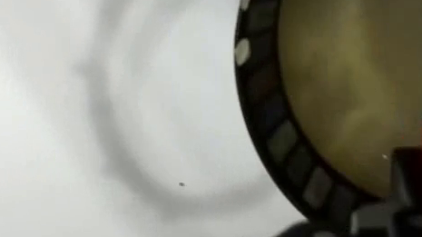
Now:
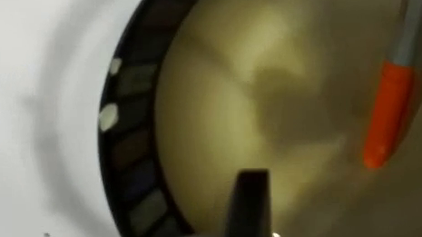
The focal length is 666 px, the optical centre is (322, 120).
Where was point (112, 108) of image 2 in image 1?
[244, 43]
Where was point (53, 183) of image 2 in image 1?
[183, 133]
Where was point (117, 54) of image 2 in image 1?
out of view
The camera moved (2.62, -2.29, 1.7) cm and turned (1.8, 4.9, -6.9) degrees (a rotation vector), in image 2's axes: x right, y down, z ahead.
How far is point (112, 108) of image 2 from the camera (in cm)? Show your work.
Same point in image 1: (244, 43)
Lens distortion: small
With the camera's turn undone = (244, 43) rotated by (-1.8, -4.9, 6.9) degrees = (195, 51)
Parallax in x = 195 − 112 = 83 px
Pixels from centre = 195 − 322 = -127 px
Depth = (focal length × move right − pixels from centre × move ahead) ÷ parallax = (666 × 2.62 − (-127) × 1.7) ÷ 83 = (1744.92 − (-215.9)) ÷ 83 = 1960.82 ÷ 83 = 23.6 cm
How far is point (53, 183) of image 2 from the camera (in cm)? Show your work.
Same point in image 1: (183, 133)
Lens distortion: small
With the camera's turn undone = (183, 133) rotated by (-1.8, -4.9, 6.9) degrees = (120, 134)
Parallax in x = 120 − 53 = 67 px
Pixels from centre = 120 − 322 = -202 px
Depth = (focal length × move right − pixels from centre × move ahead) ÷ parallax = (666 × 2.62 − (-202) × 1.7) ÷ 67 = (1744.92 − (-343.4)) ÷ 67 = 2088.32 ÷ 67 = 31.2 cm
